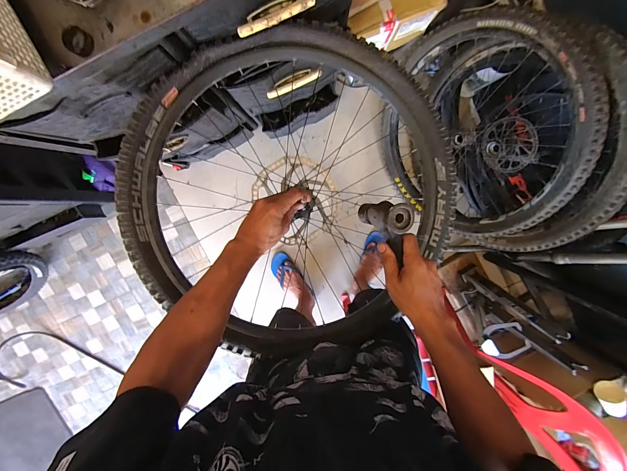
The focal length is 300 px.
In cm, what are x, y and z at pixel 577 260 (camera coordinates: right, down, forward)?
(82.9, 7.9, 92.5)

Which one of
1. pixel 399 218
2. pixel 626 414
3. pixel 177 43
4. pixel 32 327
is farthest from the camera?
pixel 32 327

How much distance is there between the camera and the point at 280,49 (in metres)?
0.56

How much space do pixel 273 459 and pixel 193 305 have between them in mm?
227

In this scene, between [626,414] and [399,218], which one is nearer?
[399,218]

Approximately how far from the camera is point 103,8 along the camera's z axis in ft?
1.30

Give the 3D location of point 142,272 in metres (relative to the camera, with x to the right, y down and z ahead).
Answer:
(-0.329, 0.071, 0.569)

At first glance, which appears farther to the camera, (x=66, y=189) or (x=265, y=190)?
(x=66, y=189)

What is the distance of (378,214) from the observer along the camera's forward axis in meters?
0.43

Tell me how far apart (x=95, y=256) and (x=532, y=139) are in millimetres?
1769

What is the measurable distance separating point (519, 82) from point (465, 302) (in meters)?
0.84

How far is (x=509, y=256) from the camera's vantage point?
111.8cm

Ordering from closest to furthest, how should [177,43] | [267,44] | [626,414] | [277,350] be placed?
[177,43] → [267,44] → [277,350] → [626,414]

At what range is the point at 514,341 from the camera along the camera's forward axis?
3.976 feet

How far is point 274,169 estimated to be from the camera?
25.68 inches

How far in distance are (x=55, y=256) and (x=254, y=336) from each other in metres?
1.23

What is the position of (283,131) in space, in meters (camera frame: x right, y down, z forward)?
(-0.115, -0.394, 1.118)

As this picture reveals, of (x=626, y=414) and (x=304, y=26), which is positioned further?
(x=626, y=414)

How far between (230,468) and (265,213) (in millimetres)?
328

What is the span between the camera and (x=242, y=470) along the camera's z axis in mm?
236

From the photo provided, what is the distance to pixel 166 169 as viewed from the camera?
1.22m

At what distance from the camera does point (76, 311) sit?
4.476ft

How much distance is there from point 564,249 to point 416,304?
0.93 meters
